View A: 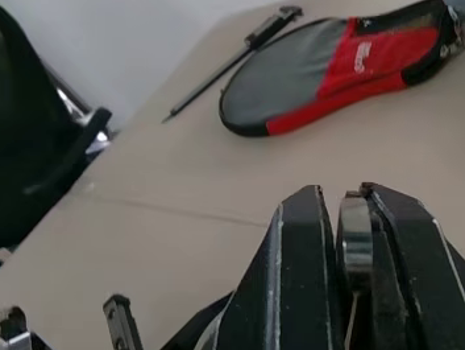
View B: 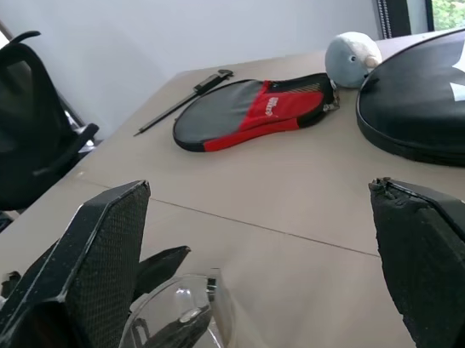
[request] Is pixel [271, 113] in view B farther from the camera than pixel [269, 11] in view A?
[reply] no
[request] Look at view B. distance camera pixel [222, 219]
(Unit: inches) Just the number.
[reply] 13.6
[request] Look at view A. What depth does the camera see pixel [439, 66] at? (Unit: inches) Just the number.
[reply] 16.1
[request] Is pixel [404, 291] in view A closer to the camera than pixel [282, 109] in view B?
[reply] yes
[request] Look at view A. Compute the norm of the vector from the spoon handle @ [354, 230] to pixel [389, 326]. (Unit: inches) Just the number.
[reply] 0.6
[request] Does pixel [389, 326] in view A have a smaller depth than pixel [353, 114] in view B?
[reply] yes
